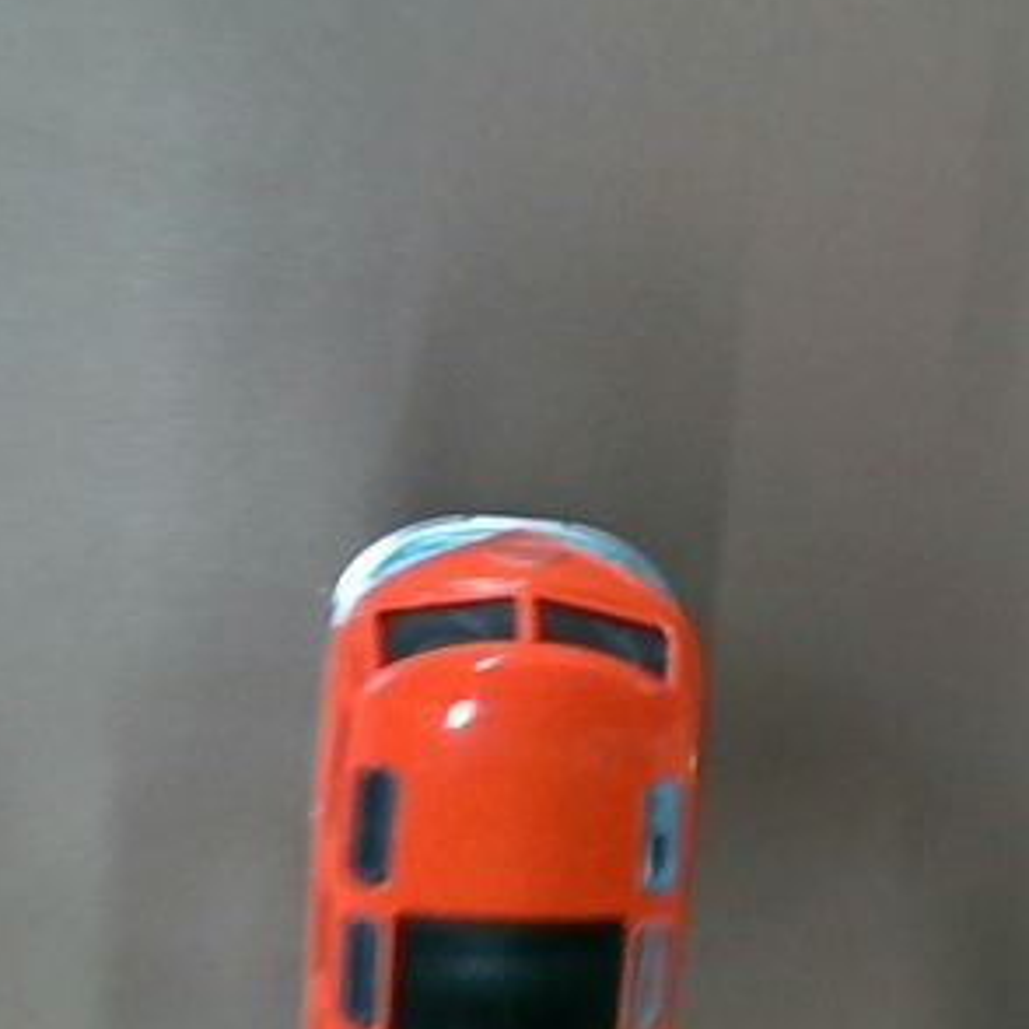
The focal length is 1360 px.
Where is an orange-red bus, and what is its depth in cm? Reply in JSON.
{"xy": [509, 729], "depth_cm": 15.4}
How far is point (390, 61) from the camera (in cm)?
19.9
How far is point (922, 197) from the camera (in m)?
0.214
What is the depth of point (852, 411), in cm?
21.7
